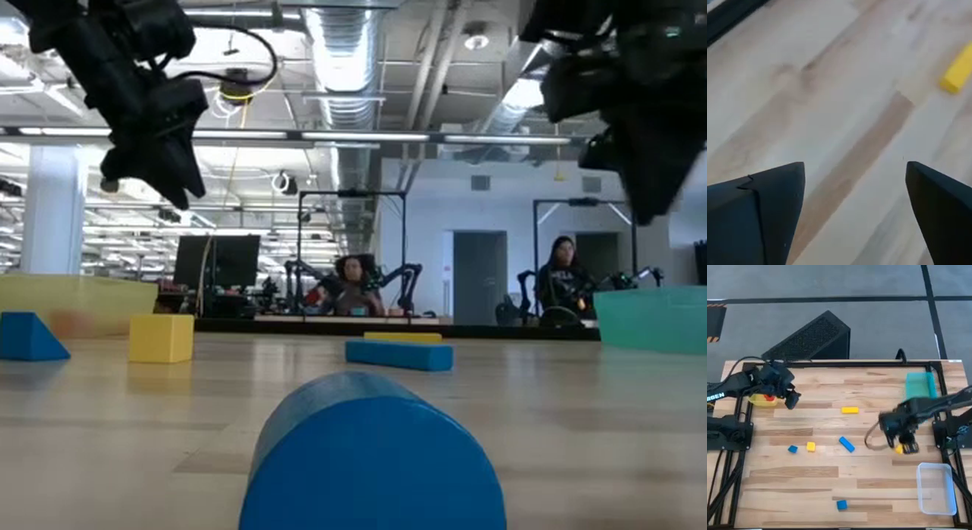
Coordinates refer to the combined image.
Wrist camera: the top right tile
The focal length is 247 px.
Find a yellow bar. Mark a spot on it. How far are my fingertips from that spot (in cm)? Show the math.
Where the fingertips would meet: at (855, 174), depth ≈ 11.0 cm
Yellow bar: at (962, 67), depth ≈ 30.4 cm
Ahead = object depth - fingertip depth = 30.4 - 11.0 = 19.4 cm
Right of the fingertips ≈ 15.1 cm
Down from the fingertips ≈ -9.8 cm
Distance = √(ahead² + right² + down²) = √(19.4² + 15.1² + (-9.8)²) = 26.5 cm
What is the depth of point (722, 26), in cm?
28.1
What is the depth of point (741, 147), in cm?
25.3
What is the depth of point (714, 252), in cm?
4.2
